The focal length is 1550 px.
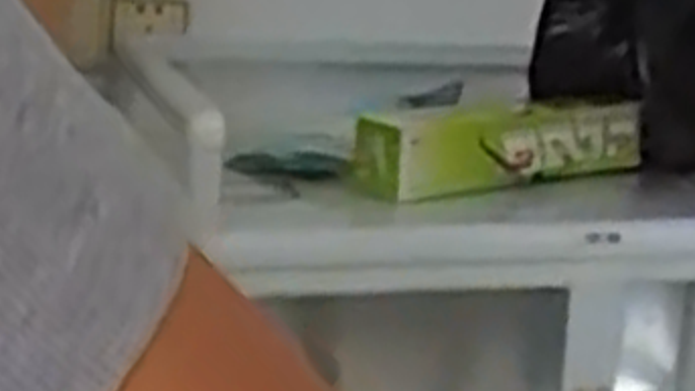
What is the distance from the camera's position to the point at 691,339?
159.6 centimetres

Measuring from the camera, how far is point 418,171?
1.217 meters

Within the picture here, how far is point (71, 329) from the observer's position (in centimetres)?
22.1

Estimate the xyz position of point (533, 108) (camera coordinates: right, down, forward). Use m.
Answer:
(0.159, -0.074, 1.311)

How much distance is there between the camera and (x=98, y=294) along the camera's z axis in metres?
0.225

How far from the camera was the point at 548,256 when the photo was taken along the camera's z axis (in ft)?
3.951

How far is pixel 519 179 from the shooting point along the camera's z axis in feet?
4.247

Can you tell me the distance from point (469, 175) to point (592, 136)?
141 millimetres

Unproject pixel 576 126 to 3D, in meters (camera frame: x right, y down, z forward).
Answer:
(0.194, -0.058, 1.299)

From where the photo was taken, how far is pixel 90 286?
0.224 metres

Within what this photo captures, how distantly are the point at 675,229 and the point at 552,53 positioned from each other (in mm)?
213

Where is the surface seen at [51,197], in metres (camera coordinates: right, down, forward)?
(-0.041, 0.000, 0.222)

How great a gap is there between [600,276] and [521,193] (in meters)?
0.157

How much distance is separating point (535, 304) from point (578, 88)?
224 mm

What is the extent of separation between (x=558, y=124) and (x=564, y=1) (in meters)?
0.111

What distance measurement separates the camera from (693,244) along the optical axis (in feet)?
4.104

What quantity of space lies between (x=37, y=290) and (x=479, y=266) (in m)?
1.051

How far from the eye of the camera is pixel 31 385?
215mm
